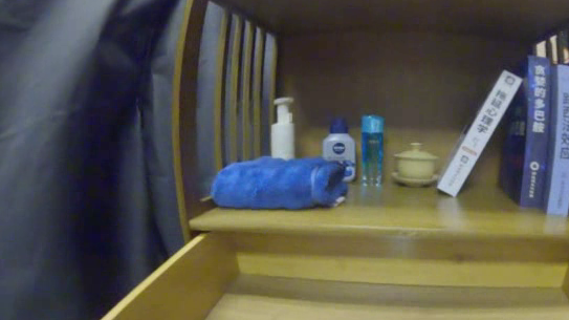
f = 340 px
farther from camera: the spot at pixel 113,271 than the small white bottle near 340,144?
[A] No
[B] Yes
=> B
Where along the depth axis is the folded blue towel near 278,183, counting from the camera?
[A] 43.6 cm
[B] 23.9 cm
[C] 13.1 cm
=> A
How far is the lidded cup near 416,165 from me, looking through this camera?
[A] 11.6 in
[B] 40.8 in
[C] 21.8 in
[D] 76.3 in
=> C
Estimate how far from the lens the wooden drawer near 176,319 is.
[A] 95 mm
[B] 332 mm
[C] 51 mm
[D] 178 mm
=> B
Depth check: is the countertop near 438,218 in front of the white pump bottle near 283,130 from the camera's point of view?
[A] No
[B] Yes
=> B
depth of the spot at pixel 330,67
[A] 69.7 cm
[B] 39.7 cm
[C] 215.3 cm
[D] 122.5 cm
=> A
